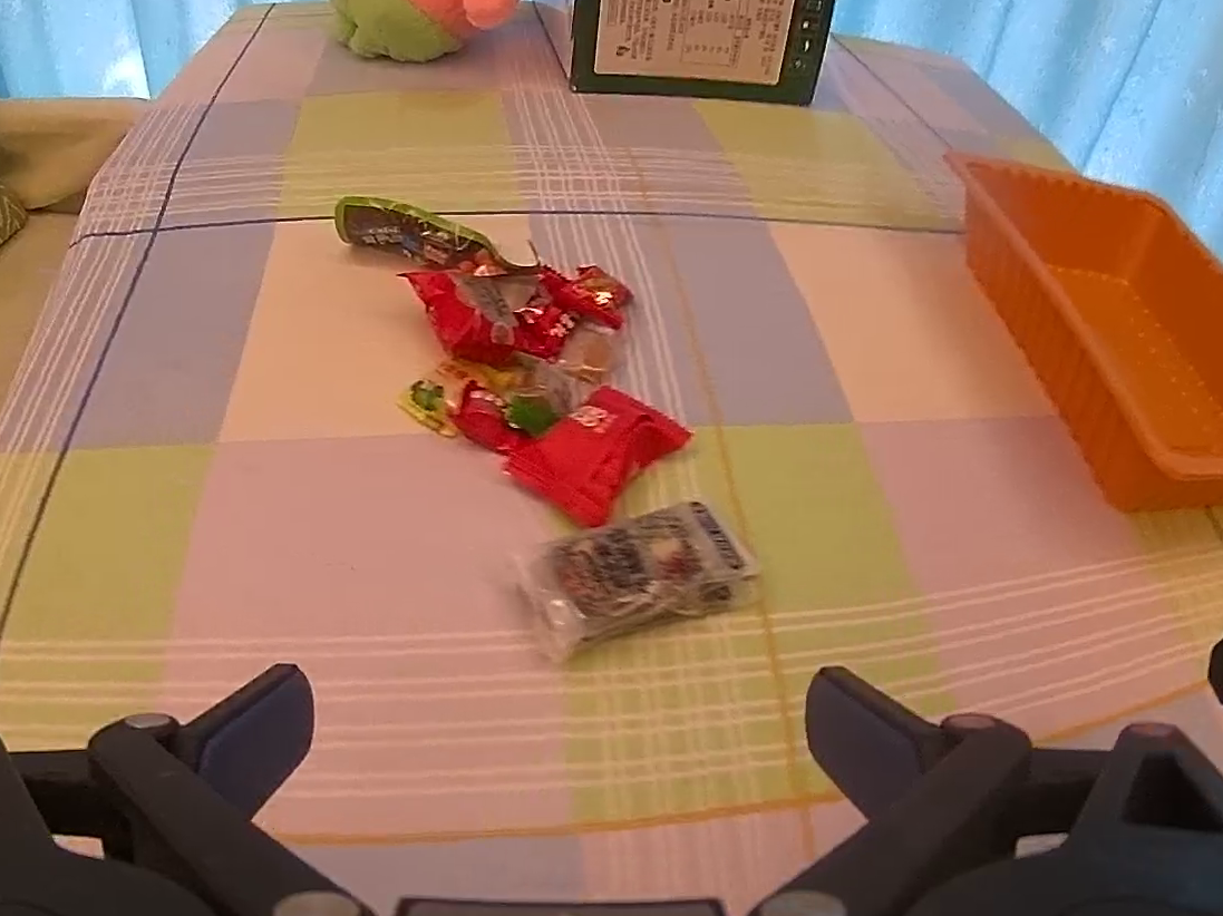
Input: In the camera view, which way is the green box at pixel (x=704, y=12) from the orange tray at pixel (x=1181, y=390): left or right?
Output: Left.
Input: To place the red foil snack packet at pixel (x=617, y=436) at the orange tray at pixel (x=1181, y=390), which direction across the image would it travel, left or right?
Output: Right.
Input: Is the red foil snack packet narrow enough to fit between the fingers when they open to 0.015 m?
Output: No.
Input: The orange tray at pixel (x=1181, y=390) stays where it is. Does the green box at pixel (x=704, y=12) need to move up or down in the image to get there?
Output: Down.
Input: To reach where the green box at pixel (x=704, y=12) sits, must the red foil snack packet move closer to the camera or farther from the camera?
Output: Farther.
